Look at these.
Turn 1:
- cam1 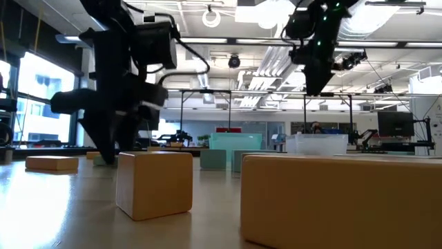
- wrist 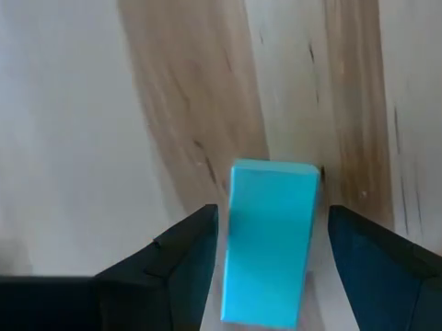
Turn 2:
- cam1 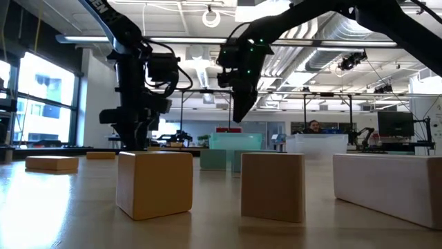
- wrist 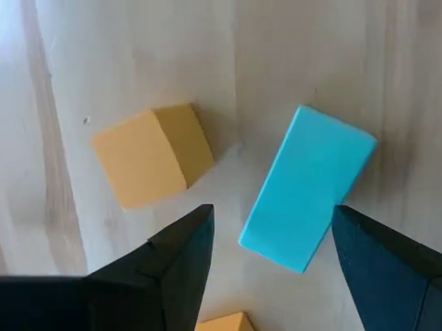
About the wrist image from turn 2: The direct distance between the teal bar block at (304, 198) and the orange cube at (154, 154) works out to 5.5 cm.
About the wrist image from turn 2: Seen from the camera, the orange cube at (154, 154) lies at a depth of 10.4 cm.
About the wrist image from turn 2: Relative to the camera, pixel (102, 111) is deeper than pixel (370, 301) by 6.2 cm.
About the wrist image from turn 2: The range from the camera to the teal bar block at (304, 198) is 10.3 cm.
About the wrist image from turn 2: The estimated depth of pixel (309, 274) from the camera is 13.1 cm.
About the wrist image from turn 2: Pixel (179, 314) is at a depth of 7.0 cm.
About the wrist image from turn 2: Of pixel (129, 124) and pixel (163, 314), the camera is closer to pixel (163, 314).
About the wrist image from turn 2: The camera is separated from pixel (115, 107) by 13.8 cm.
